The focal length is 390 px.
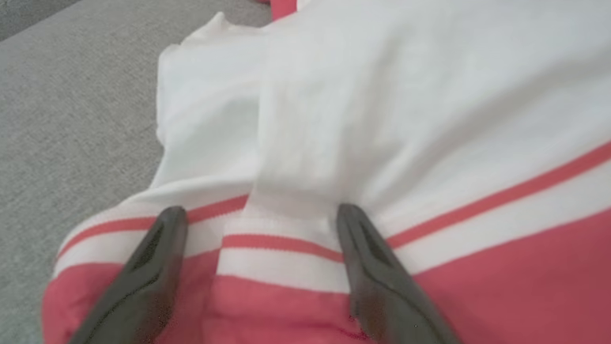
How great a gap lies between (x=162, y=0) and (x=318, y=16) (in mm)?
121

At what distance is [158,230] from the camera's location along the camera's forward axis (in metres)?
0.09

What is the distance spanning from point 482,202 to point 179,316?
3.05 inches

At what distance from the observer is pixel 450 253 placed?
0.09 meters

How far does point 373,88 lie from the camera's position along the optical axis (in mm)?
99

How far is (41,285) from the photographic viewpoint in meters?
0.10

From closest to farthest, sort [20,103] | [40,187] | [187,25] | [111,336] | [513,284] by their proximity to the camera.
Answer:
[111,336] < [513,284] < [40,187] < [20,103] < [187,25]

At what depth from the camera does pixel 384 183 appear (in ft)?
0.33

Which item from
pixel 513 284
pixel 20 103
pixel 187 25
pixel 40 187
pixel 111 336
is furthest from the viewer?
pixel 187 25

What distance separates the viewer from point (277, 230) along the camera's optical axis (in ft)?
0.32

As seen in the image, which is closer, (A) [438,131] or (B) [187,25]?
(A) [438,131]

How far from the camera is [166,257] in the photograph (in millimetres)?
81

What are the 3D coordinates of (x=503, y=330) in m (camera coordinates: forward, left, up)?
(0.084, -0.041, -0.033)

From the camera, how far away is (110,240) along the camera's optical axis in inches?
3.58

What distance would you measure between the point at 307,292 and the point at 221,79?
64 millimetres

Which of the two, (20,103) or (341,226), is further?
(20,103)

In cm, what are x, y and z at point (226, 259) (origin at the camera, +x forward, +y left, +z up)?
(9.5, 2.0, -2.2)

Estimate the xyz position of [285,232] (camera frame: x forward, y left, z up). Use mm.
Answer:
(98, 5, -15)

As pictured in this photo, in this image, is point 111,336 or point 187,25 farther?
point 187,25

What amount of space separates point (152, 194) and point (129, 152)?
0.03 m

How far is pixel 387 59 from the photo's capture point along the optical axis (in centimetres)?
10.0

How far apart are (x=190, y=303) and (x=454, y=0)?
3.99 inches

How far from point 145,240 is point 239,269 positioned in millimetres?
24
